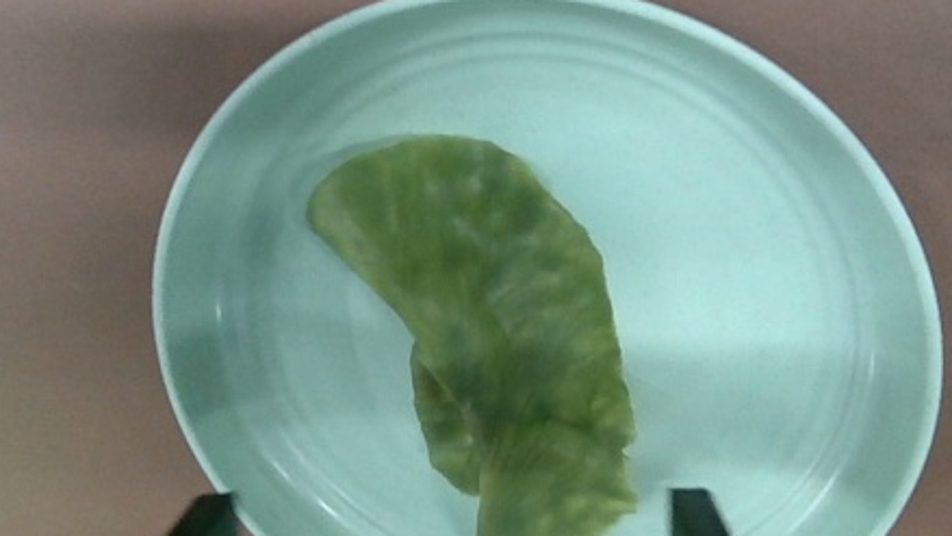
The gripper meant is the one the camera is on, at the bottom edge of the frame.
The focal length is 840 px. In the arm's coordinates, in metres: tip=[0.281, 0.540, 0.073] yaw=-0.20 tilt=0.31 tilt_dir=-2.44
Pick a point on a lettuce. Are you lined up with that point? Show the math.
Lettuce: pixel (486, 346)
Spot straight below the gripper: (509, 365)
Error right in the picture ~ -0.005 m
Error up in the picture ~ 0.006 m
Picture right, in the arm's axes = (cos(yaw), sin(yaw)) = (cos(-0.20), sin(-0.20)) = (0.980, -0.199)
Picture up, in the arm's axes = (-sin(yaw), cos(yaw)) = (0.199, 0.980)
Move = error right * picture right + error up * picture up = -0.005 * (0.980, -0.199) + 0.006 * (0.199, 0.980) = (-0.004, 0.007) m
Goal = tip + move = (0.281, 0.540) + (-0.004, 0.007) = (0.277, 0.547) m
Distance to move = sqrt((-0.004)**2 + 0.007**2) = 0.008 m
Lined up (within 0.02 m)? 0.008 < 0.02, so yes
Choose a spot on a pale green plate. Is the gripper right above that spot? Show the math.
Pale green plate: pixel (768, 265)
Spot straight below the gripper: (509, 365)
Error right in the picture ~ 0.063 m
Error up in the picture ~ 0.026 m
Picture right, in the arm's axes = (cos(yaw), sin(yaw)) = (cos(-0.20), sin(-0.20)) = (0.980, -0.199)
Picture up, in the arm's axes = (-sin(yaw), cos(yaw)) = (0.199, 0.980)
Move = error right * picture right + error up * picture up = 0.063 * (0.980, -0.199) + 0.026 * (0.199, 0.980) = (0.067, 0.013) m
Goal = tip + move = (0.281, 0.540) + (0.067, 0.013) = (0.348, 0.553) m
Distance to move = sqrt(0.067**2 + 0.013**2) = 0.068 m
Lined up (within 0.02 m)? 0.068 >= 0.02, so no
